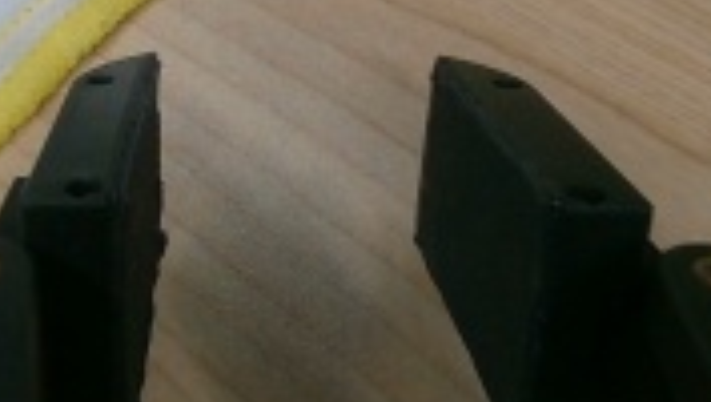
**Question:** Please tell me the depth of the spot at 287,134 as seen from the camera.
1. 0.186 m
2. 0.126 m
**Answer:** 2

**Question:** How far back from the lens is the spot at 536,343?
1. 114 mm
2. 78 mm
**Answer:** 2

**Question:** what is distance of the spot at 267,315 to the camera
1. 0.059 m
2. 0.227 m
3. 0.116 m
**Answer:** 3

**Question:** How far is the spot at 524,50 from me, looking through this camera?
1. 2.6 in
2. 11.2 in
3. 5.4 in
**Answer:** 3

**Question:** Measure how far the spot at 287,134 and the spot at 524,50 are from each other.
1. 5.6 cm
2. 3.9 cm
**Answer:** 2

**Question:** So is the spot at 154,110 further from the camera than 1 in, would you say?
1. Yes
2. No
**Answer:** 1

